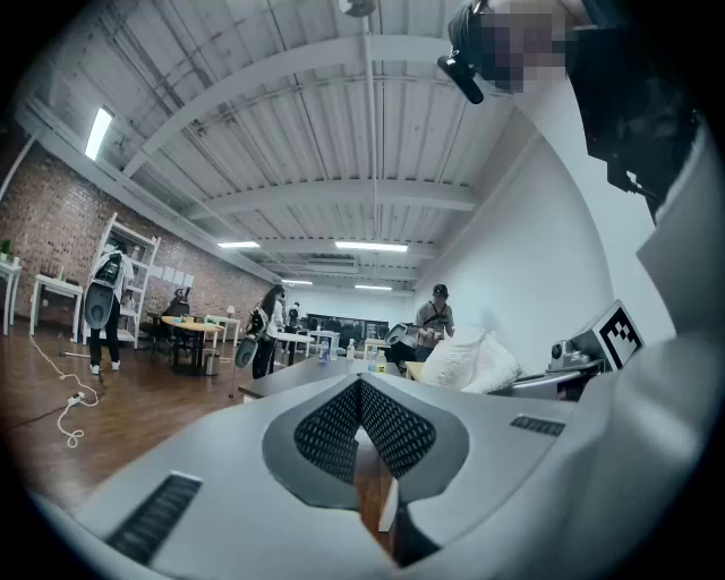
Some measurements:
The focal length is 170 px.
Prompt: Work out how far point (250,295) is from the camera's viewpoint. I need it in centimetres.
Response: 518.3 cm

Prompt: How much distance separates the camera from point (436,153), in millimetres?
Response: 1564 mm

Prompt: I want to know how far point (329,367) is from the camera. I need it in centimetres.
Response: 121.4 cm

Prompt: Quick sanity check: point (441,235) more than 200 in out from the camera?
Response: no

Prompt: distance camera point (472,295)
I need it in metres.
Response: 2.224 m

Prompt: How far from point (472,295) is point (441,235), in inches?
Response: 58.9 in

